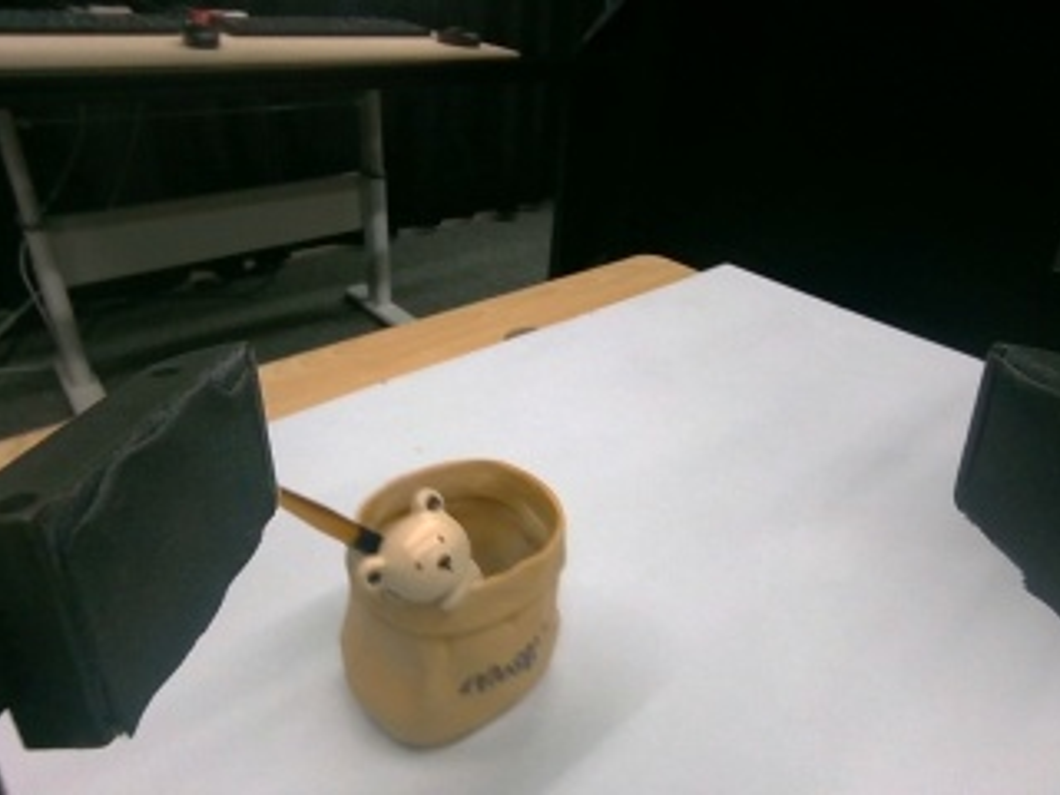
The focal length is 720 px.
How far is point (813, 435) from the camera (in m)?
0.472
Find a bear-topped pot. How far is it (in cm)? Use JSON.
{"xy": [448, 657], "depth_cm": 24.3}
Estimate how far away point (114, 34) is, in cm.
118.2
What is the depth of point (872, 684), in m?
0.307
